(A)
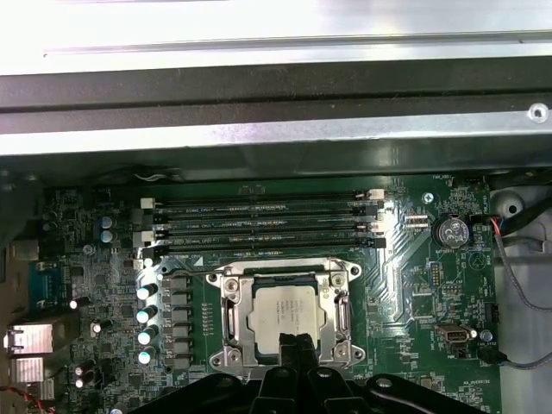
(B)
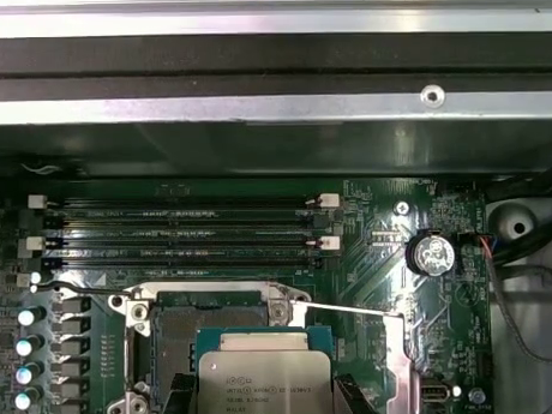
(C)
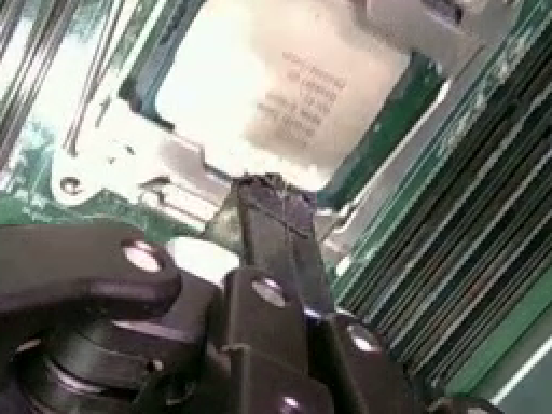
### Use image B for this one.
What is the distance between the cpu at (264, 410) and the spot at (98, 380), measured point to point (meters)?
0.125 m

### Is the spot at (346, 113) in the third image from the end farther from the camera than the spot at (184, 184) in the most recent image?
no

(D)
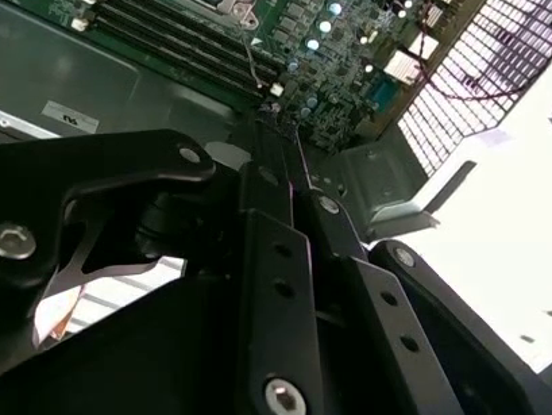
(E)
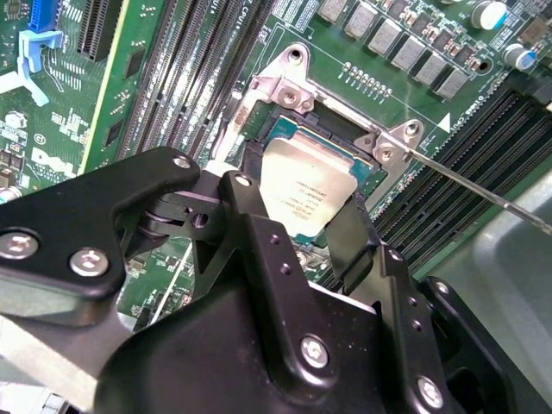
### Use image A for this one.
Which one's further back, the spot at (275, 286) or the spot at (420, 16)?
the spot at (420, 16)

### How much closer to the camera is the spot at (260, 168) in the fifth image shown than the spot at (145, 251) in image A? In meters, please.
0.096 m

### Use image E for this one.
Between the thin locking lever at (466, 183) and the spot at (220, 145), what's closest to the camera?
the thin locking lever at (466, 183)

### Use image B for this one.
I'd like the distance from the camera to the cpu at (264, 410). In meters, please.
0.147 m

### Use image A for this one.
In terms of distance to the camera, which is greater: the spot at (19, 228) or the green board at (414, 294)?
the green board at (414, 294)

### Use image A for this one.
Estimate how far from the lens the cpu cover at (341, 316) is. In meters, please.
0.222 m

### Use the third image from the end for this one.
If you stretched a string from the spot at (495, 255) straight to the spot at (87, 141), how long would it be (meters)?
0.100 m

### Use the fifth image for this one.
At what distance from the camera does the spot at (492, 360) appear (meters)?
0.089 m

